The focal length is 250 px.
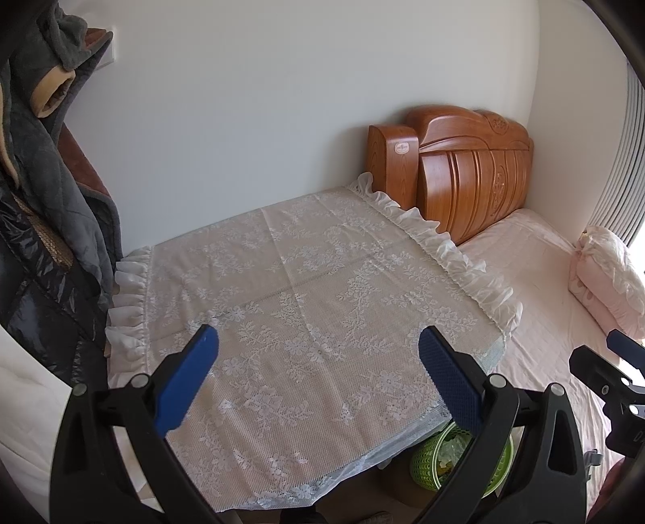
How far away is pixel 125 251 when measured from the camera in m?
0.50

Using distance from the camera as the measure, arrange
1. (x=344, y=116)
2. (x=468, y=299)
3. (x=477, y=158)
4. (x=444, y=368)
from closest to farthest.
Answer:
(x=444, y=368)
(x=468, y=299)
(x=344, y=116)
(x=477, y=158)

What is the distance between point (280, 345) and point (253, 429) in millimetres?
135

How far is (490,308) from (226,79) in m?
0.72

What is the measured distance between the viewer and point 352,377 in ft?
1.04

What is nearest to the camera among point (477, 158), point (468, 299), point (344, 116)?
point (468, 299)

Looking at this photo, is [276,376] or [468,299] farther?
[468,299]

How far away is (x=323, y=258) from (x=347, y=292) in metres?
0.09

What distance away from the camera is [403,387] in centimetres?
30.1

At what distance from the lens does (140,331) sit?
348mm

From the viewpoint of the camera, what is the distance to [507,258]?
0.93m

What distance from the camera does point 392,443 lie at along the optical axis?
26.2 cm

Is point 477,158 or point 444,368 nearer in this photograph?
point 444,368

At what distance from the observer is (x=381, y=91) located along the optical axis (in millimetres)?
576

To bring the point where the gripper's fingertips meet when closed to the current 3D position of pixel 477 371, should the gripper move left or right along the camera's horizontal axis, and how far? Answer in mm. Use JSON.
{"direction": "right", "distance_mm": 59}

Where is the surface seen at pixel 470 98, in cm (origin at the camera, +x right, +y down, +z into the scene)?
(63.3, -67.8, 71.3)

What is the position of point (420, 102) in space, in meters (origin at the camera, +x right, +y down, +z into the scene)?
(0.339, -0.525, 0.647)

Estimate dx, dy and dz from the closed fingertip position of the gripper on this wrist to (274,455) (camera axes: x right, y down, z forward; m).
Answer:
(-0.053, 0.204, 0.105)

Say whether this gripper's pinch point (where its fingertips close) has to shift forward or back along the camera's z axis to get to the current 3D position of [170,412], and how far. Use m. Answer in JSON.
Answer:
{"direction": "back", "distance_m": 0.069}

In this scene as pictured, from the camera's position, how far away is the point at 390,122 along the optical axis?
0.65 m

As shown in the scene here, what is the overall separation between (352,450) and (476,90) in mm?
1237

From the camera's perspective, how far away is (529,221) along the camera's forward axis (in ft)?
3.84

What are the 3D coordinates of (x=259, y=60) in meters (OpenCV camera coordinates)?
(-0.131, -0.452, 0.410)

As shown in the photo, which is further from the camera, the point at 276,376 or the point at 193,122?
the point at 193,122

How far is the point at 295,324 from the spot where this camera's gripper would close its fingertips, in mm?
262

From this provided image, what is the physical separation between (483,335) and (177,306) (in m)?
0.55

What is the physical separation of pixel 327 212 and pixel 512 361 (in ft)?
2.53
